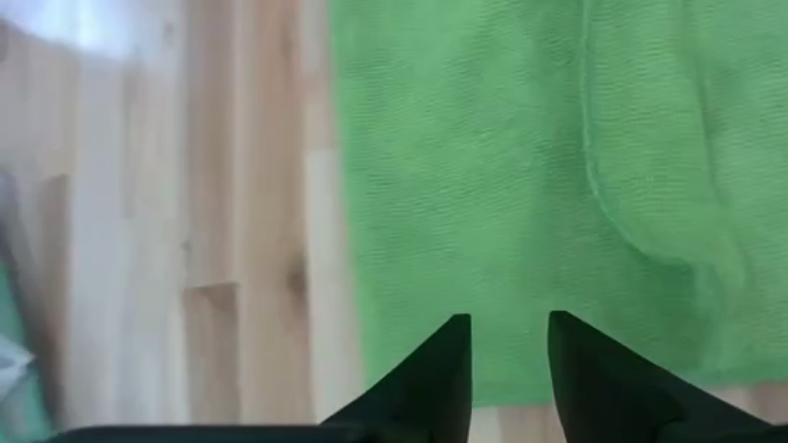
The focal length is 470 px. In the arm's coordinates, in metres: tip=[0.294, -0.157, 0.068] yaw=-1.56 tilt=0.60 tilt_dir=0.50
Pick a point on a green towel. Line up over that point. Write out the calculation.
Green towel: pixel (606, 170)
Going straight down, the gripper lands at: (552, 332)
Offset right in the image ≈ 0.024 m
Offset up in the image ≈ 0.063 m
Image right, in the arm's axes = (cos(yaw), sin(yaw)) = (cos(-1.56), sin(-1.56)) = (0.011, -1.000)
Image up, in the arm's axes = (-sin(yaw), cos(yaw)) = (1.000, 0.011)
Move = offset right × image right + offset up × image up = 0.024 × (0.011, -1.000) + 0.063 × (1.000, 0.011) = (0.063, -0.023) m
Target = tip + move = (0.294, -0.157) + (0.063, -0.023) = (0.357, -0.180) m
Distance to move = √(0.063² + (-0.023)²) = 0.067 m
Lined up before moving (within 0.02 m)? 0.067 ≥ 0.02, so no
